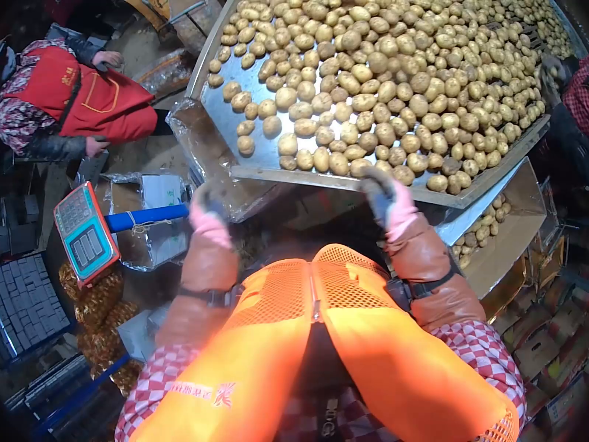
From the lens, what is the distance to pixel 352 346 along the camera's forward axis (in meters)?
0.181

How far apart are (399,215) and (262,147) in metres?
0.355

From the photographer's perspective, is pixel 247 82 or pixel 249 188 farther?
pixel 249 188

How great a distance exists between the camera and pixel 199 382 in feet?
0.534

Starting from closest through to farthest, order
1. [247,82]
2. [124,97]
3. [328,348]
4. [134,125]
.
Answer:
[328,348] → [247,82] → [124,97] → [134,125]

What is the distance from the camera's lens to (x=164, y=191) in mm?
899

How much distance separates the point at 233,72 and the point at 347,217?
981 mm

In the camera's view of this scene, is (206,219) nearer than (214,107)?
Yes

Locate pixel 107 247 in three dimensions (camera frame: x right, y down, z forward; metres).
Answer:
(-0.464, 0.071, 0.418)

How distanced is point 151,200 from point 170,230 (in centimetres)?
19.4

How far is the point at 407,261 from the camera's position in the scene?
0.340 meters

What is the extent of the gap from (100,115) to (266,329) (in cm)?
105.1

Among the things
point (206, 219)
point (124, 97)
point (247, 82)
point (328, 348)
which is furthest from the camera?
point (124, 97)

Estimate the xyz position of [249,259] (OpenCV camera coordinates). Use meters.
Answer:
(-0.275, 0.233, 1.354)

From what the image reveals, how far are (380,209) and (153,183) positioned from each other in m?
0.889

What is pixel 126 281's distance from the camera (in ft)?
5.010

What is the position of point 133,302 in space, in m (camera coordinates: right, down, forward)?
(-1.524, 0.788, 1.643)

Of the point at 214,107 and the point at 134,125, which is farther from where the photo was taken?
the point at 134,125

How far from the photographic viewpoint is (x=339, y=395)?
0.131 meters

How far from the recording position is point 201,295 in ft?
1.253

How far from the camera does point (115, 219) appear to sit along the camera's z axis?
0.526 metres

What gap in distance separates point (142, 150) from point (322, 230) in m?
1.408

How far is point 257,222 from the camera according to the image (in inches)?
50.79
